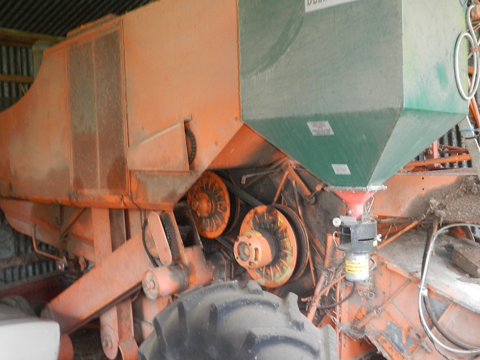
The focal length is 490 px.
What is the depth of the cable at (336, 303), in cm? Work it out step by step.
Opposite edges: (318, 309), (356, 282)
Actual span ≈ 17.7 cm
Span in the image = sqrt((356 - 318)^2 + (309 - 282)^2) = 47 px
Distance = focal length * actual span / span in the image = 490 * 17.7 / 47 = 184.5 cm
